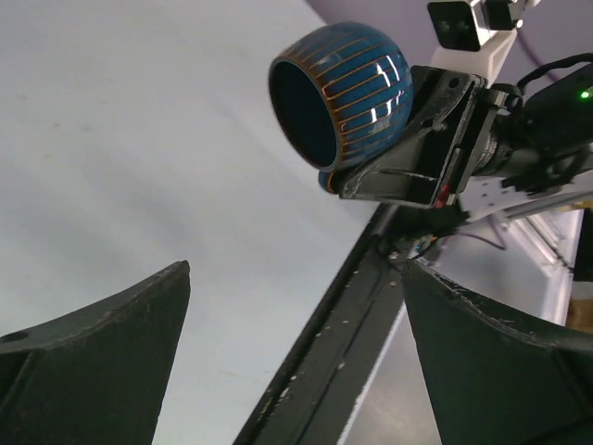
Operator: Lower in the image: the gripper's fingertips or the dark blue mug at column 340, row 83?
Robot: the gripper's fingertips
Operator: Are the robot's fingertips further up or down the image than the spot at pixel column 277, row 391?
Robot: up
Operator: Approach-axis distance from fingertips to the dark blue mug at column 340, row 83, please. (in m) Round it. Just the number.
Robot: 0.10
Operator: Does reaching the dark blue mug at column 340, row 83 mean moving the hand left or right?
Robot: right
